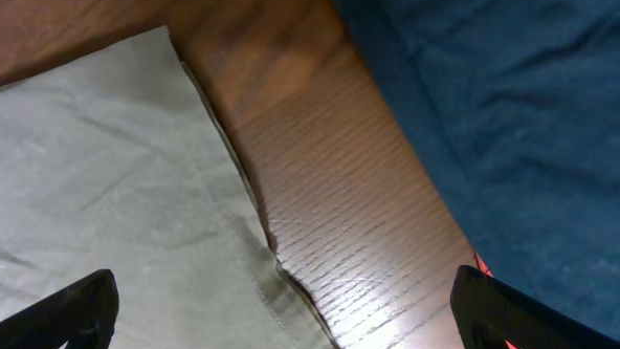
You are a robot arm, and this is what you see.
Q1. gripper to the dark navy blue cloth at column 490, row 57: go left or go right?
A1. Right.

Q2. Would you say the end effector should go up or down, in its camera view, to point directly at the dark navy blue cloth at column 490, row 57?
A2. Up.

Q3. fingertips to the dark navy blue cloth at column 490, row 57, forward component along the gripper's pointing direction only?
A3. 9.8cm.

